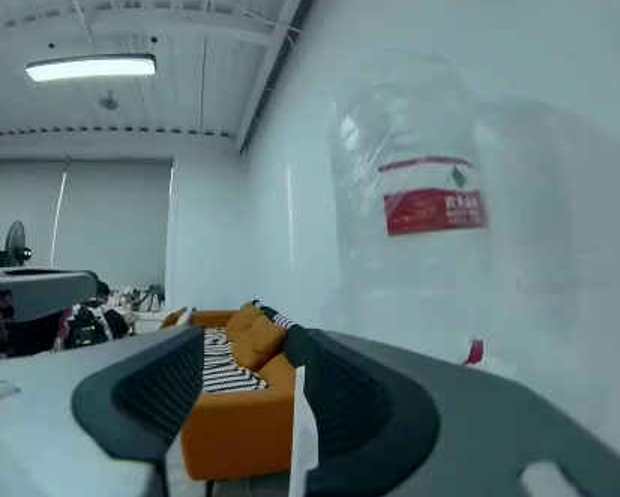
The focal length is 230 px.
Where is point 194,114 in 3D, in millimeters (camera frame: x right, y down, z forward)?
(-1369, -1637, 2240)

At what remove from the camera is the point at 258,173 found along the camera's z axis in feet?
7.655

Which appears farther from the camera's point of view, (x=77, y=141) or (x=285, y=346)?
(x=77, y=141)

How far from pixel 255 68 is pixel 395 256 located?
2280 millimetres

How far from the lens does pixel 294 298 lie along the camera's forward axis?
1.516m

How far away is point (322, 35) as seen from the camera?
103.9 centimetres

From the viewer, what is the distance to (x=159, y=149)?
245.7 cm

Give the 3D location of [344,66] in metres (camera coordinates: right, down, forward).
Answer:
(0.210, -0.863, 0.917)

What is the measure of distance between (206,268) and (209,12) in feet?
8.697

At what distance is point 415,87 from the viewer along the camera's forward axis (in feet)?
0.982

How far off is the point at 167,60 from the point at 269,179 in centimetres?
149.6

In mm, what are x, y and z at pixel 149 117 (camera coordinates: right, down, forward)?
(-1956, -1618, 2079)

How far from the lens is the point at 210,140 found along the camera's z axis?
9.077ft

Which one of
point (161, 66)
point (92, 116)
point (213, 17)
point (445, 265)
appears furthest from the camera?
point (92, 116)

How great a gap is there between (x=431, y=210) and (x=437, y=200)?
16 mm

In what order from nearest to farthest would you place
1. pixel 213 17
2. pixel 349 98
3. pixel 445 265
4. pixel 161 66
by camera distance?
pixel 445 265
pixel 349 98
pixel 213 17
pixel 161 66

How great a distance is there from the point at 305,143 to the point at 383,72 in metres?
1.113

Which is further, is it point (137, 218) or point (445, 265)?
point (137, 218)

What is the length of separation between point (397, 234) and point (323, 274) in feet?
2.969

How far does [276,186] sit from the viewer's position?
72.31 inches

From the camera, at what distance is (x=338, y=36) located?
0.909m

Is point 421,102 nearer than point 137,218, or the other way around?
point 421,102

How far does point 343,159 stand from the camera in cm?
37.0
